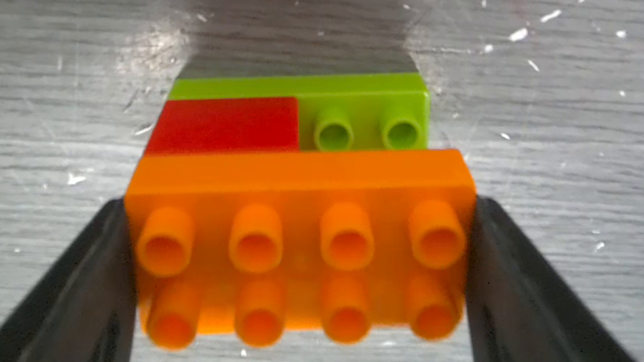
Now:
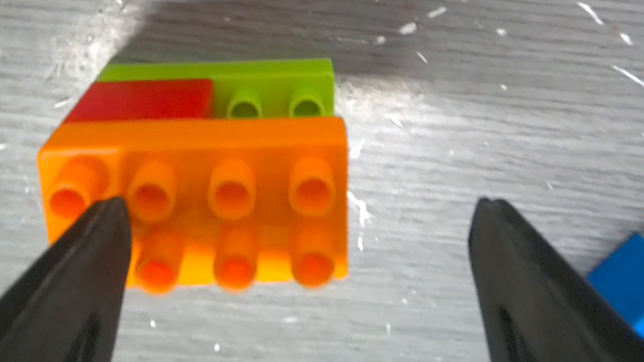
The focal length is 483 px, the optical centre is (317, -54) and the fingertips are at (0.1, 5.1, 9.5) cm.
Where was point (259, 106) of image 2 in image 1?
[349, 129]
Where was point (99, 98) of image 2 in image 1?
[177, 122]
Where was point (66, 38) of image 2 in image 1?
[147, 62]
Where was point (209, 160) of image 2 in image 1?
[318, 203]
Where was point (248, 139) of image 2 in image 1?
[360, 178]
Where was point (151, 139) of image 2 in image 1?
[249, 177]
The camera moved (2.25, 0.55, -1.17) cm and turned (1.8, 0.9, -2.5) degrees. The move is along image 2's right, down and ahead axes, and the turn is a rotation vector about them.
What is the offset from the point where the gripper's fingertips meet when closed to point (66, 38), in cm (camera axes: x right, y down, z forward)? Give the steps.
Match in image 1: (147, 62)
Lens distortion: small
With the camera's turn undone = (147, 62) rotated by (-1.8, -0.9, 2.5) degrees = (132, 71)
Parallax in x = 132 - 66 = 66 px
Pixels from centre = 132 - 317 = -185 px
Depth = (focal length * move right - pixels from centre * move ahead) / parallax = (483 * 2.25 - (-185) * (-1.17)) / 66 = (1086.75 - 216.45) / 66 = 870.3 / 66 = 13.2 cm
Right of the camera = (x - centre x) * depth / focal length = (66 - 317) * 13.2 / 483 = -6.9 cm
Down from the camera = (y - centre y) * depth / focal length = (38 - (-54)) * 13.2 / 483 = 2.5 cm
Offset = (right, down, depth) - fingertips = (-6.9, 2.5, 13.2) - (0.1, 5.1, 9.5) = (-7.0, -2.6, 3.7) cm
Between the fingers? no
